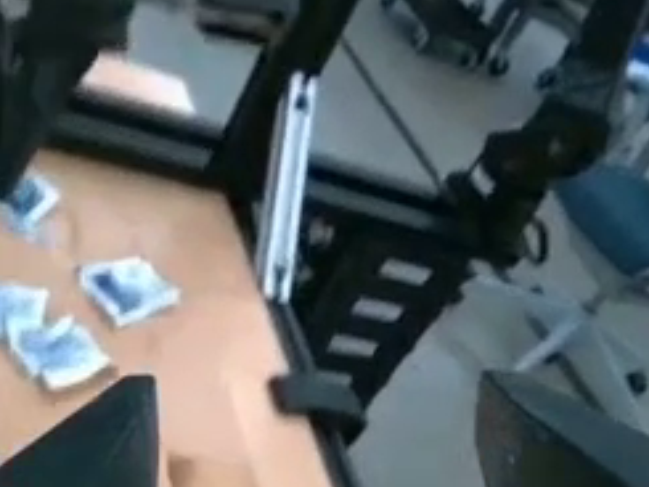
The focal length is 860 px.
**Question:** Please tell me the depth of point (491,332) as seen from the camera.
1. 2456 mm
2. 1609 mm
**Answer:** 1

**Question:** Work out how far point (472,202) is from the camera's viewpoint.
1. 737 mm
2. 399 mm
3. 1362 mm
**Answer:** 1

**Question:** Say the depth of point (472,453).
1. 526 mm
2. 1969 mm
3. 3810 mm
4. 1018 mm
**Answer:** 2

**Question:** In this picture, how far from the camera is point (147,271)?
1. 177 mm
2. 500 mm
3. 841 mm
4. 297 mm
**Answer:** 2

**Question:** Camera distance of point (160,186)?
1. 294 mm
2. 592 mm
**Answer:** 2

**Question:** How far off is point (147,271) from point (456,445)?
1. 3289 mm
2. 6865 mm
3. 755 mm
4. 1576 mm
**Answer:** 4

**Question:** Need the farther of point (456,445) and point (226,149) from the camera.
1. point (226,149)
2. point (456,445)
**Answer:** 2

